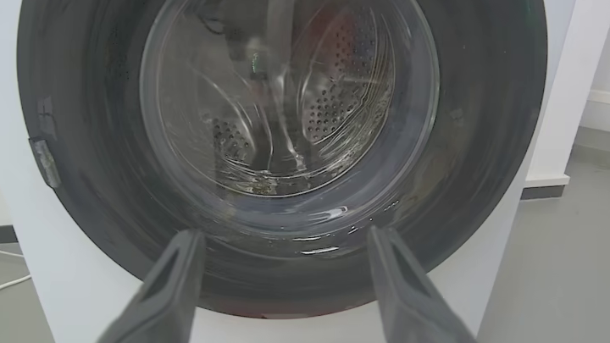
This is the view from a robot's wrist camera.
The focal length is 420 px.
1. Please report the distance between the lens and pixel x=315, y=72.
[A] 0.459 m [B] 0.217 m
A
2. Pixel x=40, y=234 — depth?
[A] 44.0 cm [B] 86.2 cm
A
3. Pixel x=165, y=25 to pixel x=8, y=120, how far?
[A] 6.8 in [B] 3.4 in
A
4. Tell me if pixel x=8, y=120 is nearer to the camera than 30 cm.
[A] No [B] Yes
A
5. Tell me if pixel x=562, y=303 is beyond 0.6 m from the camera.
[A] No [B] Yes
B
